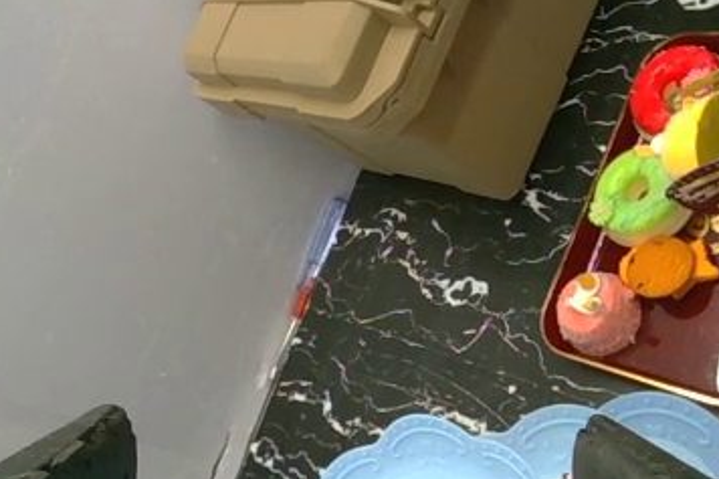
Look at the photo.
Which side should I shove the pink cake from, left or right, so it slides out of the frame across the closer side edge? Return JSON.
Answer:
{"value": "left"}
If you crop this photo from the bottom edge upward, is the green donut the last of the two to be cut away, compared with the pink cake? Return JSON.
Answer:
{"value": "yes"}
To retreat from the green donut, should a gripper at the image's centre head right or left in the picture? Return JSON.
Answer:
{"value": "left"}
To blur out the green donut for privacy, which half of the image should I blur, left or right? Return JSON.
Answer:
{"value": "right"}
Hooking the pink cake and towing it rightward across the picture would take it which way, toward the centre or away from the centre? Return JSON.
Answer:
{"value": "away from the centre"}
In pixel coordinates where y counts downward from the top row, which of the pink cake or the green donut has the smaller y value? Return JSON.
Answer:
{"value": "the green donut"}
